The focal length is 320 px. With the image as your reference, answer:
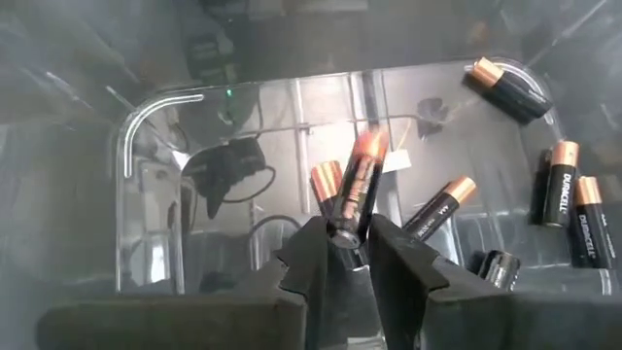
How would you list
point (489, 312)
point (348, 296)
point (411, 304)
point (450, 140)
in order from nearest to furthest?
point (489, 312) → point (411, 304) → point (348, 296) → point (450, 140)

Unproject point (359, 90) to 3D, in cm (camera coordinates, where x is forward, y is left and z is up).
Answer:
(18.8, -2.9, 5.1)

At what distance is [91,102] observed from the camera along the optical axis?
183 millimetres

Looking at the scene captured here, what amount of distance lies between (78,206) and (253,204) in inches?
3.70

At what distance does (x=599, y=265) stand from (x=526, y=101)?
9.3 cm

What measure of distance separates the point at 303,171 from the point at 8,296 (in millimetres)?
158

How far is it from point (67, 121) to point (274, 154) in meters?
0.12

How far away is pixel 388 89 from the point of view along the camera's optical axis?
0.620ft

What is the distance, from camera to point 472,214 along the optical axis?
0.17 m

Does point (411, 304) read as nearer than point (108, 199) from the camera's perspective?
Yes

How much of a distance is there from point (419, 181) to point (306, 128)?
0.229 ft

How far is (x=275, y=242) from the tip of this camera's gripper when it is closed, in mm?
63

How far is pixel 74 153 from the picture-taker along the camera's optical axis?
0.17m

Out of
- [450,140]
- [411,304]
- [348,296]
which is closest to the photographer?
[411,304]

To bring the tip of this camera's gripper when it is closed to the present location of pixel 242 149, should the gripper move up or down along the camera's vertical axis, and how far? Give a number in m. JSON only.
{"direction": "up", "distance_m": 0.034}

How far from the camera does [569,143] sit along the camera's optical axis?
166mm

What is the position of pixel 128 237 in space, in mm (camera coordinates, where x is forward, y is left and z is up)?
(162, 95, -32)

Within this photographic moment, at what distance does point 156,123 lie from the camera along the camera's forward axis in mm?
182

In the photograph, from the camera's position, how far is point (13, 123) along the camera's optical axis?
0.18 meters

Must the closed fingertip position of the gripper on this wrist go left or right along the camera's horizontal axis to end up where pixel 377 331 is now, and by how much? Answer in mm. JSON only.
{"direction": "right", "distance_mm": 21}

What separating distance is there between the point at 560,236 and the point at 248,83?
7.57 inches

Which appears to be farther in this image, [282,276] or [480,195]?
[480,195]

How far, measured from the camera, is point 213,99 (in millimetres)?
186

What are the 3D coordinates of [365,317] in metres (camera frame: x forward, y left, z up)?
(0.153, -0.027, -0.069)

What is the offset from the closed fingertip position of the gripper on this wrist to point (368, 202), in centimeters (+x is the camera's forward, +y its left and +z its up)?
(0.0, -0.9, 0.9)

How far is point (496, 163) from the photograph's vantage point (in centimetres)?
17.7

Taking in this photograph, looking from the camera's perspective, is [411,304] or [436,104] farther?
[436,104]
